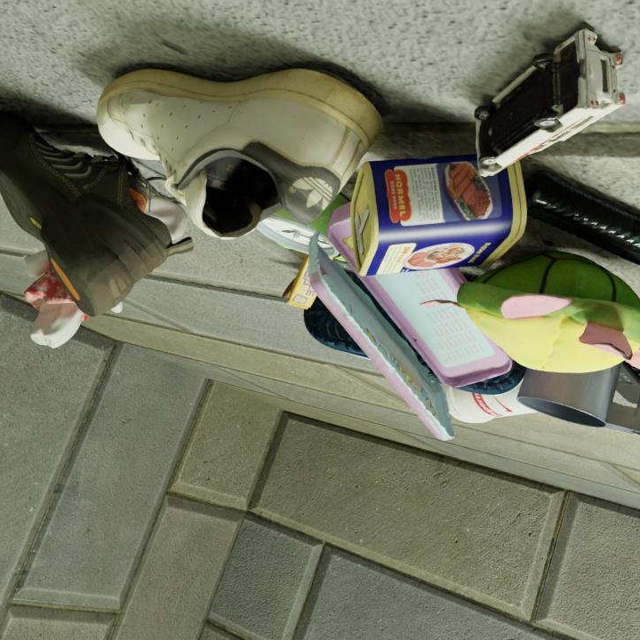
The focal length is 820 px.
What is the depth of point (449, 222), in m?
0.500
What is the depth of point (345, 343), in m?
0.787
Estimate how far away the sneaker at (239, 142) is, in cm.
54.2
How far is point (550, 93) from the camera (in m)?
0.396
